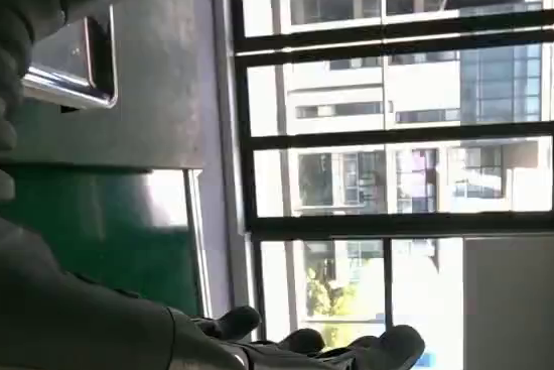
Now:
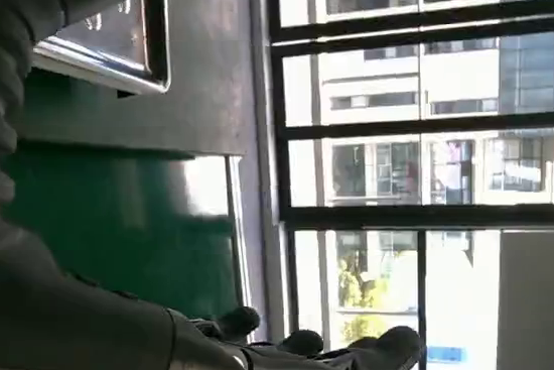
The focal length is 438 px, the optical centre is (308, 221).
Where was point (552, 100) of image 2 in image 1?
[510, 110]
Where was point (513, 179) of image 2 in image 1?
[475, 187]
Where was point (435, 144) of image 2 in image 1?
[400, 153]
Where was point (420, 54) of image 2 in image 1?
[384, 65]
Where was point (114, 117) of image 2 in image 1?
[59, 133]
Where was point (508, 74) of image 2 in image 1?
[468, 85]
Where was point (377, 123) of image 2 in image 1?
[342, 133]
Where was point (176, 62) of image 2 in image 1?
[125, 76]
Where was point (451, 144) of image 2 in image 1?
[416, 153]
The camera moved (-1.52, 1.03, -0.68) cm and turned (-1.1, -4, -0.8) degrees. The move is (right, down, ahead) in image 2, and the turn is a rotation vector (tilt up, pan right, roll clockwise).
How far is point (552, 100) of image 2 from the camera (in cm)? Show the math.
Match in image 1: (510, 110)
Lens distortion: small
With the camera's turn undone = (510, 110) rotated by (1.1, 4, 0.8) degrees = (551, 100)
Parallax in x = 551 - 552 = -1 px, too small to triangulate
Depth ≈ 257.3 cm
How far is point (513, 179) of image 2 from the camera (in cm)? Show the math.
Match in image 1: (475, 187)
Lens distortion: small
With the camera's turn undone = (475, 187) rotated by (1.1, 4, 0.8) degrees = (512, 180)
Parallax in x = 512 - 513 = -1 px, too small to triangulate
Depth ≈ 269.1 cm
